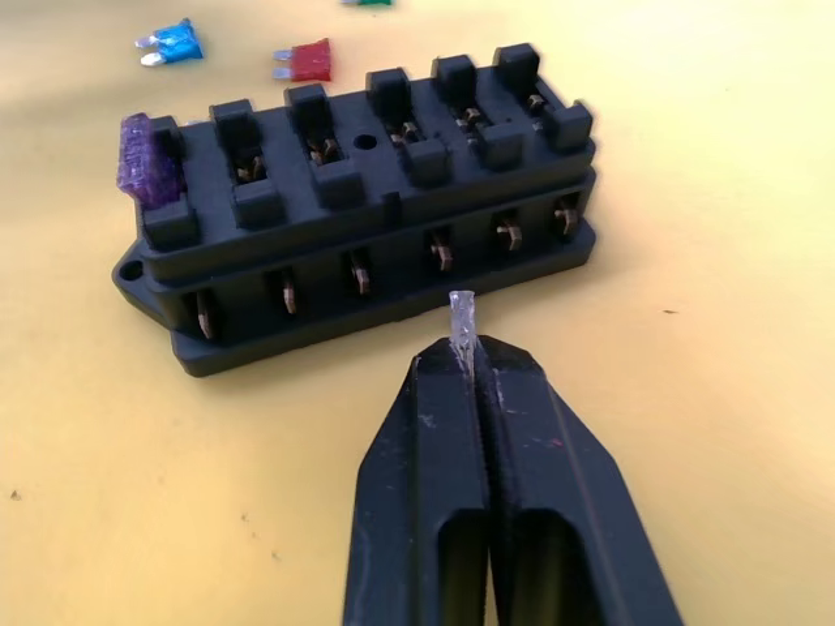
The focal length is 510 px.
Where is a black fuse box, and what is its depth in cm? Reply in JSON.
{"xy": [329, 218], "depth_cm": 9.9}
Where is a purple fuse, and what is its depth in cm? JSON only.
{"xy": [149, 172], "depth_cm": 9.5}
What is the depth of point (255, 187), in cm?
9.5
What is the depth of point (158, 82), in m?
0.171
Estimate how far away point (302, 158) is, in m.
0.107
